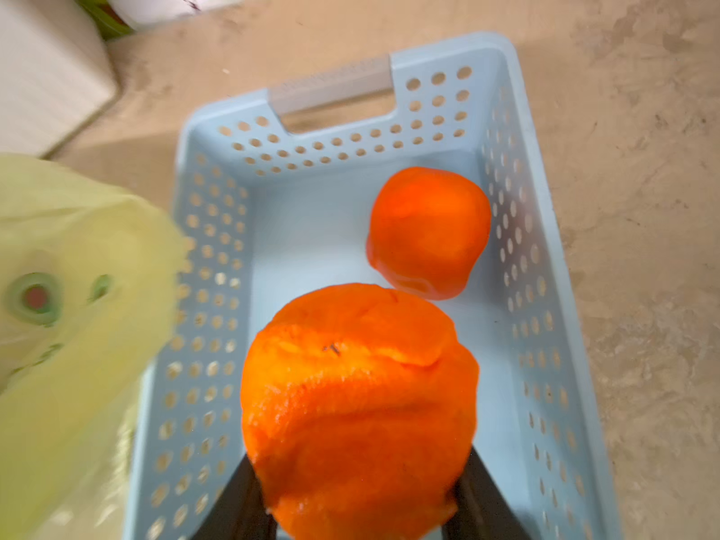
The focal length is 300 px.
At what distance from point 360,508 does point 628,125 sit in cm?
28.6

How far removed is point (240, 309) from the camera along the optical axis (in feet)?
0.78

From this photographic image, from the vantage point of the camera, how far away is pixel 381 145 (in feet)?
0.78

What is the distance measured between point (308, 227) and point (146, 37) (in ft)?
1.23

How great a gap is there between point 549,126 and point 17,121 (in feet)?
1.76

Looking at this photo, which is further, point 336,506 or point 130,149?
point 130,149

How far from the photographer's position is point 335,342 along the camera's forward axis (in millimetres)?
70

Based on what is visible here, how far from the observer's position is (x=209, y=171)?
0.717 feet

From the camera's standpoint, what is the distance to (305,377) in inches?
2.65

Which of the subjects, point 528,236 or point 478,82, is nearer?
point 528,236

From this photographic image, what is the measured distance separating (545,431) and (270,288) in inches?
7.93

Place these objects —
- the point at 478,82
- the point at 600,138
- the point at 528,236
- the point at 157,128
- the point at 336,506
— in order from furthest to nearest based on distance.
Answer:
the point at 157,128 > the point at 600,138 > the point at 478,82 > the point at 528,236 > the point at 336,506

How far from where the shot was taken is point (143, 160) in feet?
1.09

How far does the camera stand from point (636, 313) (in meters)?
0.19

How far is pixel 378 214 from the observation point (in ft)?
0.58

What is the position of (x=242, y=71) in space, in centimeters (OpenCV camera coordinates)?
(-13.1, -20.5, 33.1)

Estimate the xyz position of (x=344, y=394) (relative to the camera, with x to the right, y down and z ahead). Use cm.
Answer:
(-0.4, 2.6, 6.7)

